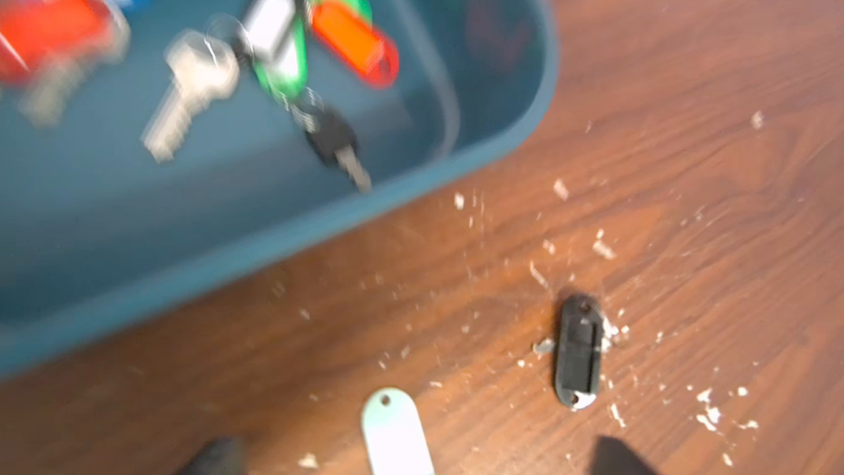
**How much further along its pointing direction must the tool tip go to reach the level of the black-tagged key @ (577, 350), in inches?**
~3.2 inches

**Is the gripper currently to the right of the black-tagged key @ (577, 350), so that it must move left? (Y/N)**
N

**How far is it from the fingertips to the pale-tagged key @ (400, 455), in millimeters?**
~75 millimeters

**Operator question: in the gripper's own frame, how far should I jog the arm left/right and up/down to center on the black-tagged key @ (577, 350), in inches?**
right: 3.2 inches; down: 2.1 inches

